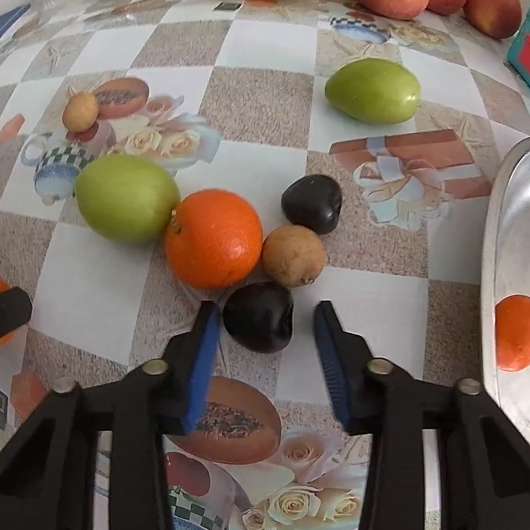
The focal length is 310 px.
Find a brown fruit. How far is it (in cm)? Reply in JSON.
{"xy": [294, 255], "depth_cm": 11.4}
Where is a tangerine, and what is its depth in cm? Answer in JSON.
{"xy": [519, 333], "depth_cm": 9.2}
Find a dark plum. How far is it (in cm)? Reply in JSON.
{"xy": [258, 318], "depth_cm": 10.5}
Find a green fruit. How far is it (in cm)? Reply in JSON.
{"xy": [126, 198], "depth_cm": 11.2}
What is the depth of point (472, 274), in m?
0.13
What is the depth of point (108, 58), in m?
0.19
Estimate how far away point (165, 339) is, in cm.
12.3
